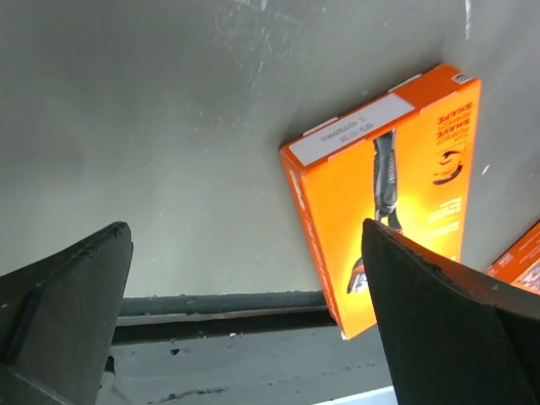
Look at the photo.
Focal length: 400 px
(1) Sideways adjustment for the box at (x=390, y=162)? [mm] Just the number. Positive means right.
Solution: 73
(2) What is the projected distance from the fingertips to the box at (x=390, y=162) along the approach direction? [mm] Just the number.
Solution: 53
